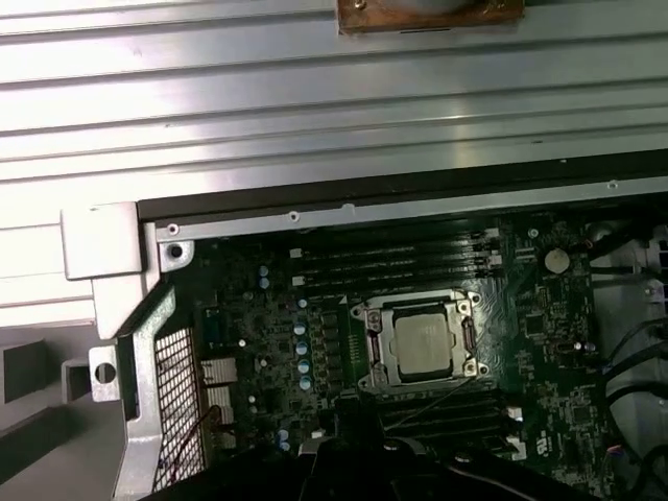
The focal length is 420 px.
Distance of the spot at pixel (x=629, y=85) from the lens? Roughly is fine.
Seen from the camera, the spot at pixel (x=629, y=85) lies at a depth of 36 cm.
Say how far the spot at pixel (x=553, y=318) is from the spot at pixel (x=634, y=220). Roughly is fine.
The vector from the spot at pixel (x=553, y=318) to the spot at pixel (x=634, y=220) has a length of 11 cm.
At what distance from the camera does the spot at pixel (x=91, y=270) appear? Roughly is fine.
From the lens, the spot at pixel (x=91, y=270) is about 17 cm away.
What's the distance from my viewpoint to the spot at pixel (x=374, y=317)? Roughly is fine.
Measured from the camera, the spot at pixel (x=374, y=317) is 31 cm away.
Calculate the distance from the spot at pixel (x=374, y=317) to the spot at pixel (x=629, y=85). Roughly is fine.
The straight-line distance between the spot at pixel (x=374, y=317) and the spot at pixel (x=629, y=85) is 30 cm.
How far would I have to move to get from the spot at pixel (x=431, y=388) to the spot at pixel (x=497, y=398) in a straight line? Roughly is fine.
The spot at pixel (x=431, y=388) and the spot at pixel (x=497, y=398) sit about 5 cm from each other.
i need the depth for the spot at pixel (x=553, y=318)
Roughly is fine.
In camera coordinates, the spot at pixel (x=553, y=318) has a depth of 32 cm.
Is the separation between the spot at pixel (x=497, y=398) and the camera under 70 cm? (yes/no)
Yes
